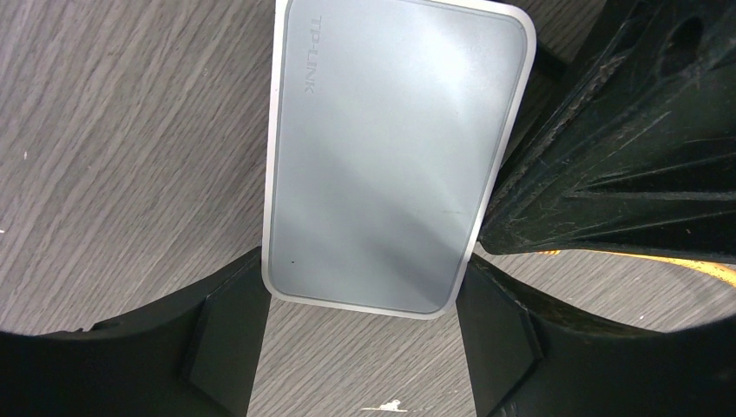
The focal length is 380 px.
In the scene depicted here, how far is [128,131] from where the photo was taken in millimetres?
134

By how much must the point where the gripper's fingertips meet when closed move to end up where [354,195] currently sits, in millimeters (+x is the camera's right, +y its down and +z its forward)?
(-1, -22, -33)

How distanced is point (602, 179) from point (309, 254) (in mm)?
86

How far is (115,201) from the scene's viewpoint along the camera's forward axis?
0.144 meters

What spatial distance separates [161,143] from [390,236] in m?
0.090

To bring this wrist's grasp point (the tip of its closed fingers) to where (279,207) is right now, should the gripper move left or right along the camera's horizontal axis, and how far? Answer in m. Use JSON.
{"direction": "left", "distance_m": 0.024}

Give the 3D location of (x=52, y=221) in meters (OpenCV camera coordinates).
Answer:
(-0.124, 0.005, 0.146)

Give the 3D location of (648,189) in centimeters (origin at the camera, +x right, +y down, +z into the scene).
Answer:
(6.9, -0.5, 9.1)

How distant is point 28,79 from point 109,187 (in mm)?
42

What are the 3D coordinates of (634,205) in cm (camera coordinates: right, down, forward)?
(7.0, -0.1, 9.7)

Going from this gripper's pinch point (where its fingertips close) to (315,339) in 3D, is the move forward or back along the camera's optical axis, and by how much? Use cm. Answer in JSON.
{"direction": "forward", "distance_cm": 2.4}

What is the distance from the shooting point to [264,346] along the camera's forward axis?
174 mm

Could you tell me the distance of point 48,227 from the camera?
0.147 metres

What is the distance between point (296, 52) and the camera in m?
0.102

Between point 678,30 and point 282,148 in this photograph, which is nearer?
point 678,30

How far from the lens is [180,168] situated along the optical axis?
140 millimetres

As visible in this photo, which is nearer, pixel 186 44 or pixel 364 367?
pixel 186 44

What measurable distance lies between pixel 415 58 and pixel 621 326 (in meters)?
0.080

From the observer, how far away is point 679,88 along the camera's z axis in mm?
65

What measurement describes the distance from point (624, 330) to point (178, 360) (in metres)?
0.086

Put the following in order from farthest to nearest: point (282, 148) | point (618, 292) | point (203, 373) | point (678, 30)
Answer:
point (618, 292)
point (282, 148)
point (203, 373)
point (678, 30)

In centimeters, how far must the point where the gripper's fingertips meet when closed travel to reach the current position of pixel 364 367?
6.7

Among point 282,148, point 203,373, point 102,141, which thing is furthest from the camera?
point 102,141

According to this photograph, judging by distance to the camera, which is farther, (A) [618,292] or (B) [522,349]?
(A) [618,292]

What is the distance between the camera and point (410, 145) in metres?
0.111

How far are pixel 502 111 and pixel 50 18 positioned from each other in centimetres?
14.5

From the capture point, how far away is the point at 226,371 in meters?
0.099
